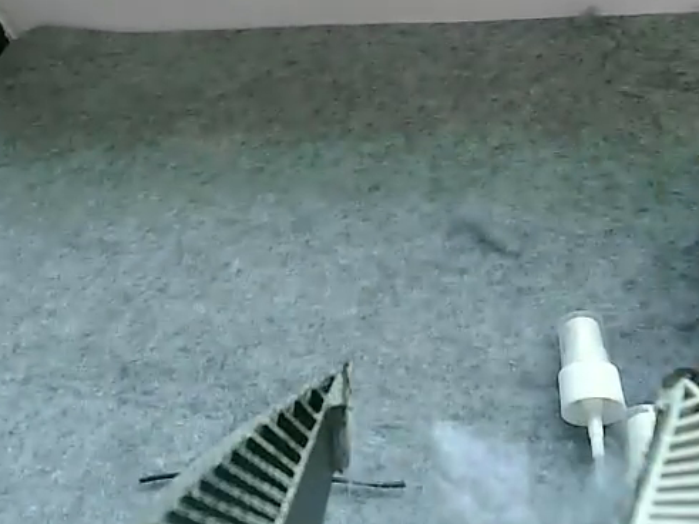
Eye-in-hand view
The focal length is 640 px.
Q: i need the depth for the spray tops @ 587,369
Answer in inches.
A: Roughly 9.1 in.
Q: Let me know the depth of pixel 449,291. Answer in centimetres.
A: Roughly 29.1 cm.
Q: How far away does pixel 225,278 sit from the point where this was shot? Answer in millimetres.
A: Roughly 324 mm.
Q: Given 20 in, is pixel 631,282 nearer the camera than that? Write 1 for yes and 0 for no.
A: 1
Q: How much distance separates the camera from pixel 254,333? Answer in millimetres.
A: Roughly 299 mm.
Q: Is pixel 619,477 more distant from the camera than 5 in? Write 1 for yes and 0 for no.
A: 1
